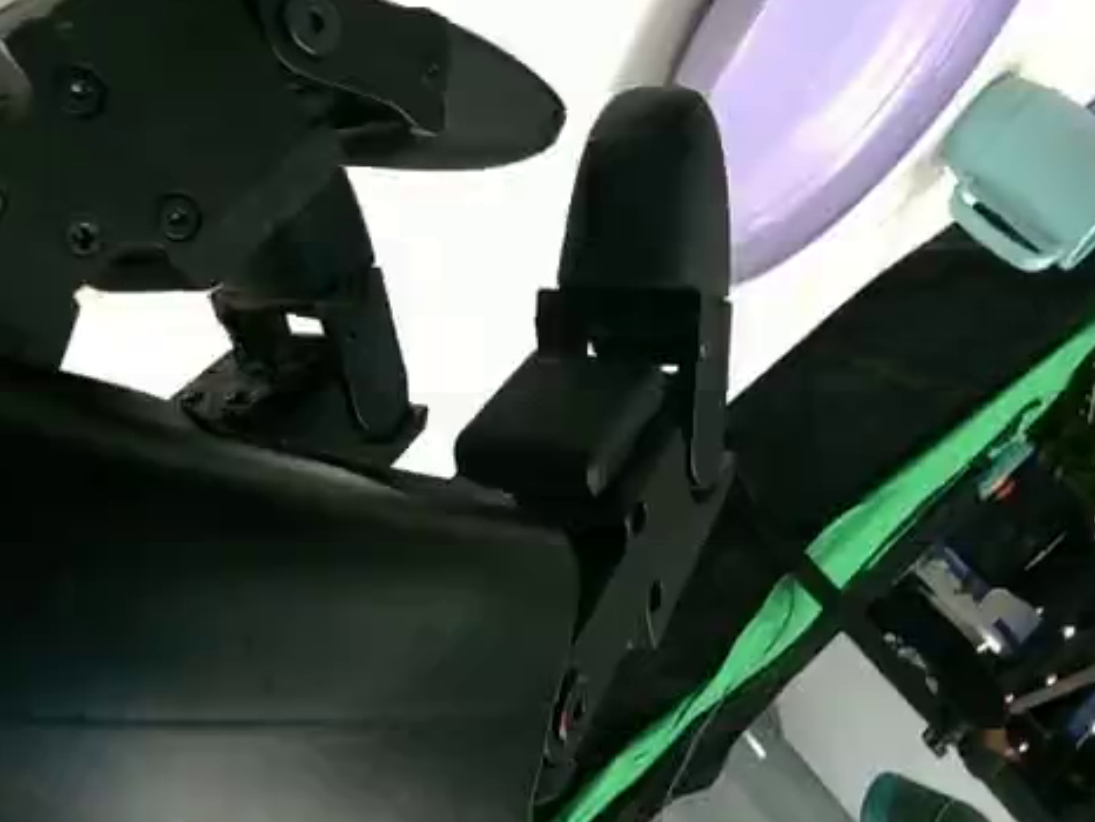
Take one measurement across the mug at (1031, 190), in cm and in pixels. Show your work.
Physical size ≈ 9.1 cm
Edges: (994, 253), (1082, 106)
Apparent size = √((1082 - 994)² + (253 - 106)²) = 171 px
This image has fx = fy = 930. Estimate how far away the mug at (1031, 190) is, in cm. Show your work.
Distance from the camera = focal length × physical size / apparent size = 930 × 9.1 / 171 = 49.5 cm
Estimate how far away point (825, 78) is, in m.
0.35
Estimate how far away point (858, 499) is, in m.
0.91
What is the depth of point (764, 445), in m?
0.93
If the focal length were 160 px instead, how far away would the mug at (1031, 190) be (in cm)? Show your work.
Distance from the camera = focal length × physical size / apparent size = 160 × 9.1 / 171 = 8.5 cm
